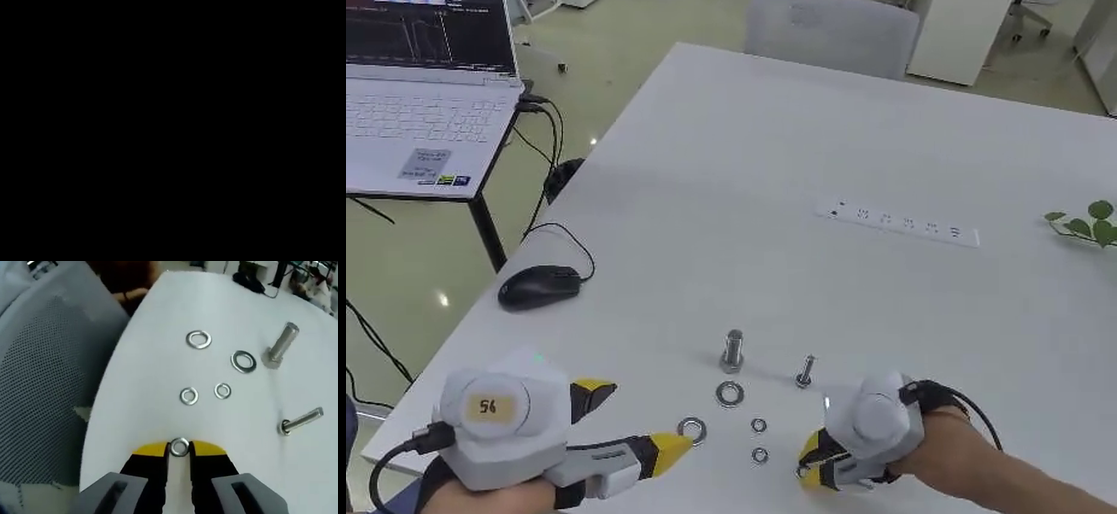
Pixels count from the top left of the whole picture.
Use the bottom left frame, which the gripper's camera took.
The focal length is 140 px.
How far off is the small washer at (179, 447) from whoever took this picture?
12.5 cm.
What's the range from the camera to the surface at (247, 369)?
15.5 cm.
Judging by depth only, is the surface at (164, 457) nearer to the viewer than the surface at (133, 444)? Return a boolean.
True
